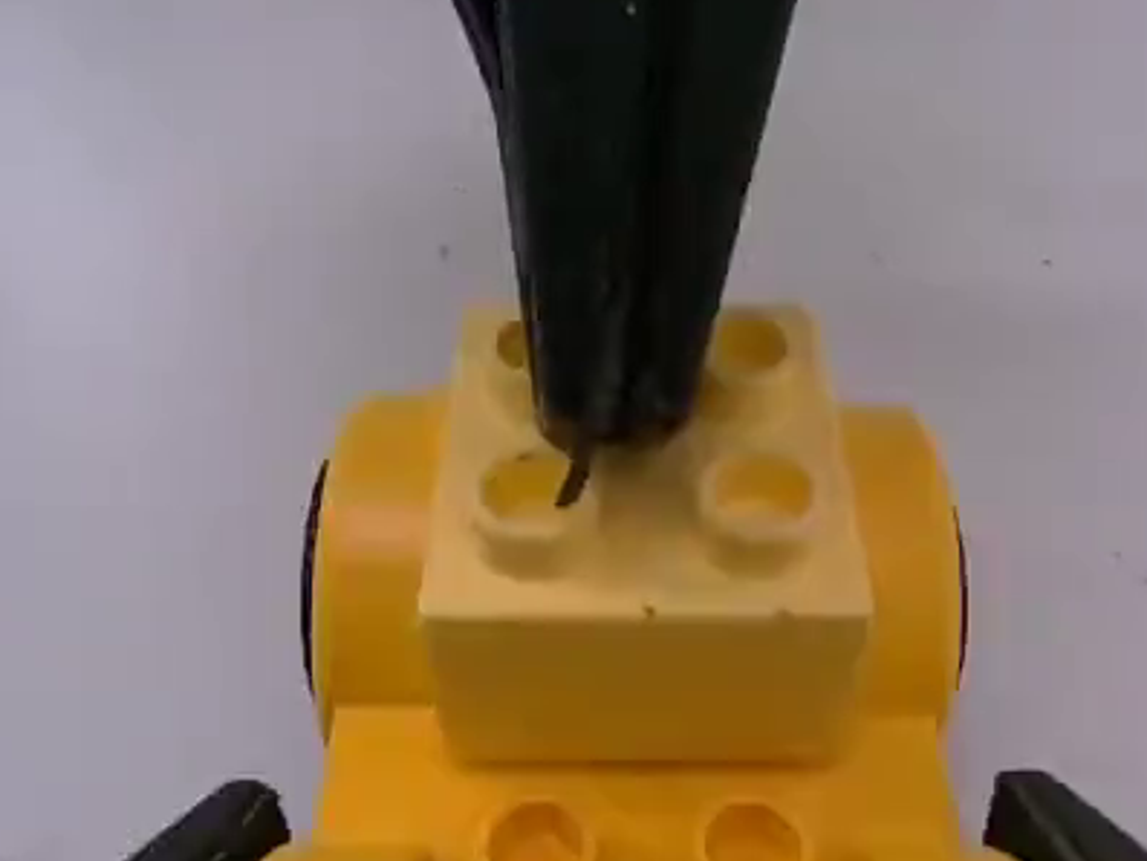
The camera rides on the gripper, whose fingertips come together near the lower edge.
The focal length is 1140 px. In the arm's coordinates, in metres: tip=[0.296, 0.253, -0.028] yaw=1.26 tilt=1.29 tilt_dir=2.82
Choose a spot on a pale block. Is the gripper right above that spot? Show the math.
Pale block: at (642, 683)
Going straight down, the gripper lands at: (647, 842)
Gap right in the image ≈ -0.001 m
Gap up in the image ≈ 0.004 m
Image right, in the arm's axes = (cos(yaw), sin(yaw)) = (cos(1.26), sin(1.26)) = (0.306, 0.952)
Image up, in the arm's axes = (-sin(yaw), cos(yaw)) = (-0.952, 0.306)
Move = gap right * image right + gap up * image up = -0.001 * (0.306, 0.952) + 0.004 * (-0.952, 0.306) = (-0.004, 0.000) m
New position = tip + move = (0.296, 0.253) + (-0.004, 0.000) = (0.292, 0.253) m
Length of the move = sqrt((-0.004)^2 + 0.000^2) = 0.004 m
Lined up (within 0.02 m)? 0.004 < 0.02, so yes
